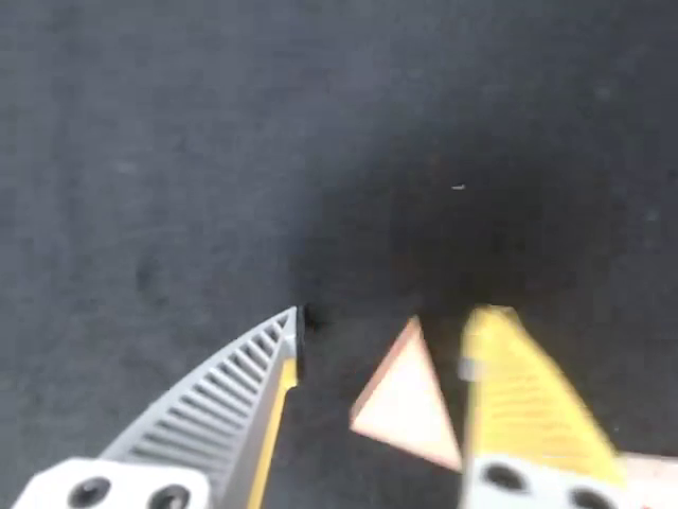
How far is point (x=213, y=37) from where the picture was taken?
A: 3.1 in
B: 1.3 in
C: 0.8 in
D: 2.0 in
Answer: A: 3.1 in
distance from camera to point (x=411, y=57)?
A: 6.1 in
B: 3.2 in
Answer: B: 3.2 in
Need depth of point (x=119, y=339) from the camera.
A: 13.9 in
B: 4.4 in
C: 2.5 in
D: 7.8 in
Answer: B: 4.4 in
Along the viewing direction, how far away is point (x=288, y=405)?
A: 8.2 in
B: 4.8 in
C: 2.9 in
D: 13.8 in
Answer: B: 4.8 in
Give me the direct distance from point (x=580, y=77) to point (x=119, y=339).
A: 4.3 in
B: 12.8 in
C: 7.4 in
Answer: A: 4.3 in
Distance between point (x=609, y=194) and point (x=594, y=156) please
Answer: 0.4 in.
Say the depth of point (x=580, y=77).
A: 3.2 in
B: 0.7 in
C: 1.5 in
Answer: A: 3.2 in
what is distance of point (x=609, y=194) to the camera
A: 5.2 in
B: 3.7 in
Answer: B: 3.7 in
